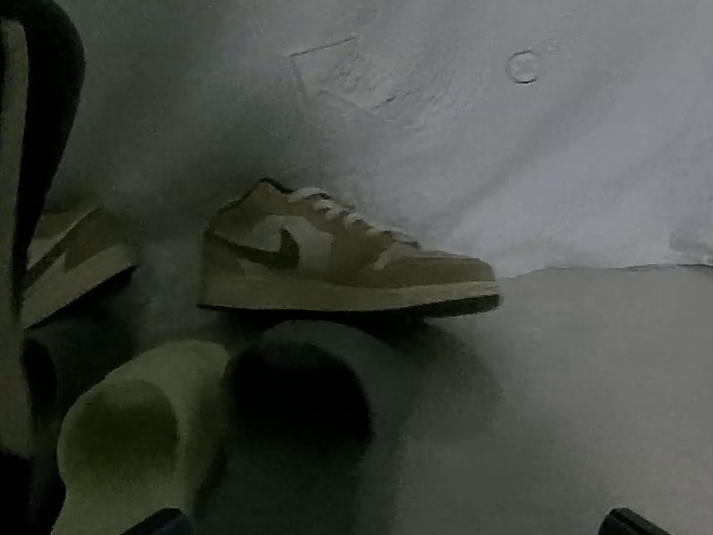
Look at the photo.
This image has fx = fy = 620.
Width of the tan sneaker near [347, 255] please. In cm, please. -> 8.0cm
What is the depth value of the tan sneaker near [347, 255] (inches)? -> 16.9in
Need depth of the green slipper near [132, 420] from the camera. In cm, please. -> 35.4cm
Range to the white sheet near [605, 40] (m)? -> 0.430m
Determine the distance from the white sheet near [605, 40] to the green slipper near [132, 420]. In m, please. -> 0.448m
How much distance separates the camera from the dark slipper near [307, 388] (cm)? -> 34.9cm
